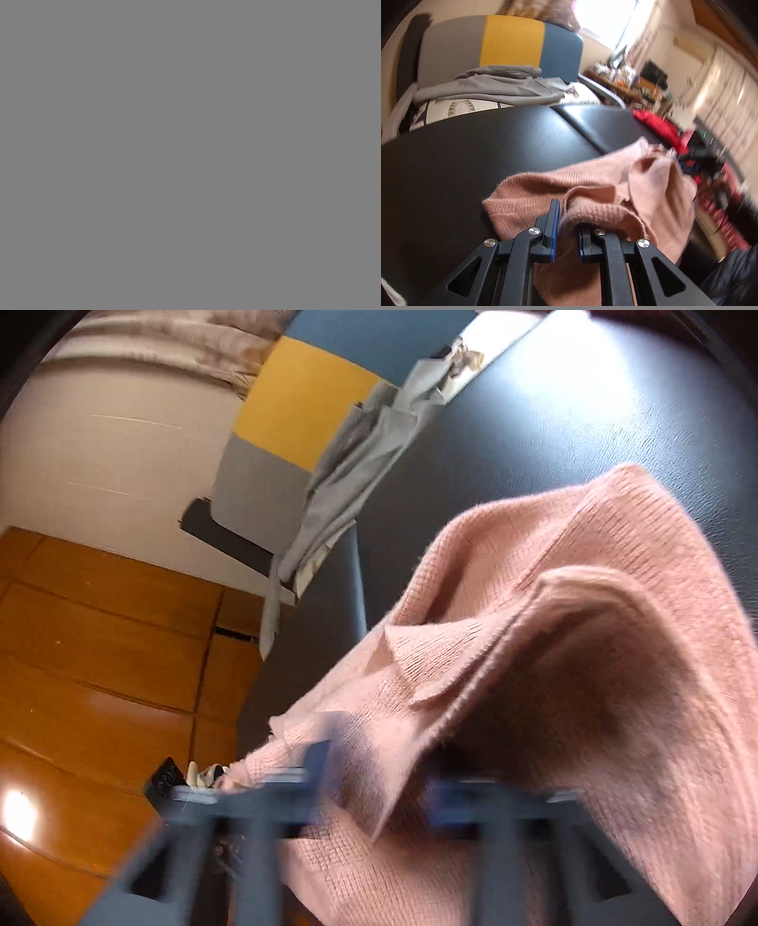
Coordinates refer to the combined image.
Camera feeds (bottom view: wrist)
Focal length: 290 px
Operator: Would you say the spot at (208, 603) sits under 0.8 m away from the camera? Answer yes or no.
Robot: No
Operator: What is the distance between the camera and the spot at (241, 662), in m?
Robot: 1.225 m
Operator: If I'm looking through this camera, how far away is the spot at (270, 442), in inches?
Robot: 27.6 in
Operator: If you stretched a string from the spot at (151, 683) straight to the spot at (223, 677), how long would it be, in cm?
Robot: 33.1 cm
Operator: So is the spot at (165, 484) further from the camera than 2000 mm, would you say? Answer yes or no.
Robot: No
